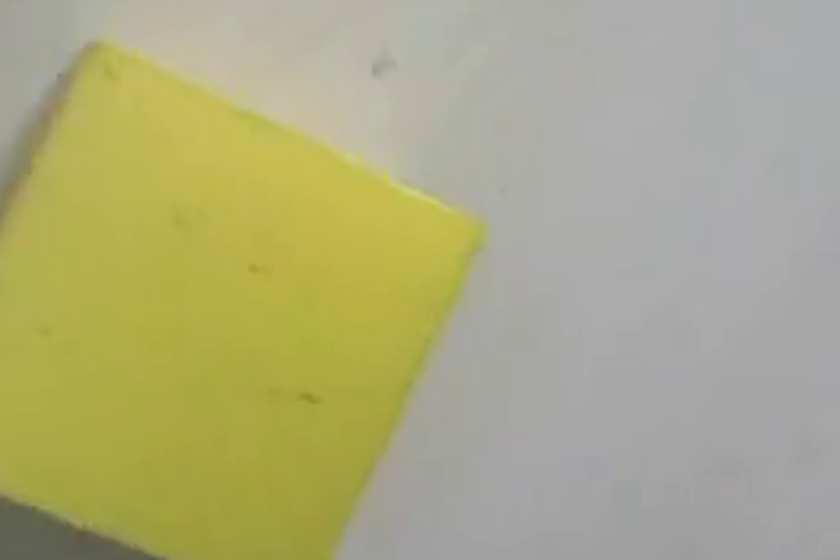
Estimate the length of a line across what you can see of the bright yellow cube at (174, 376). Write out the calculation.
Actual size ≈ 5.9 cm
Edge pixels: (102, 532), (288, 131)
Apparent size = √((288 − 102)² + (532 − 131)²) = 442 px
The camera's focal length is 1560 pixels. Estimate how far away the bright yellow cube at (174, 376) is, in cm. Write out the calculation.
Depth = focal length × actual size / apparent size = 1560 × 5.9 / 442 = 20.8 cm
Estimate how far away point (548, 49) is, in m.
0.278
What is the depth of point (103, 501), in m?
0.209
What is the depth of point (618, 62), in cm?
28.1
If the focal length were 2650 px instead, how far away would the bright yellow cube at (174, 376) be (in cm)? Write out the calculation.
Depth = focal length × actual size / apparent size = 2650 × 5.9 / 442 = 35.4 cm
